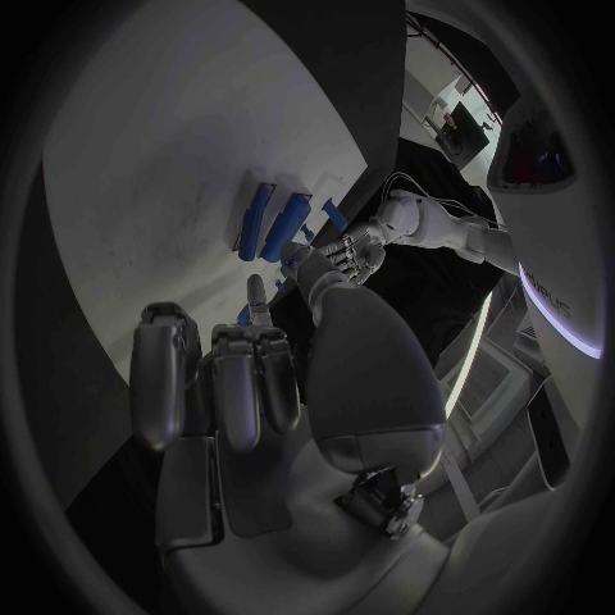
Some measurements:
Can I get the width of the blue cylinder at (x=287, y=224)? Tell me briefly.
20 mm or so.

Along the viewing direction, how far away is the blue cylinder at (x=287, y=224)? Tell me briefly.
About 147 mm.

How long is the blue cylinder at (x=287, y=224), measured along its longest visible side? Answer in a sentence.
It's about 63 mm long.

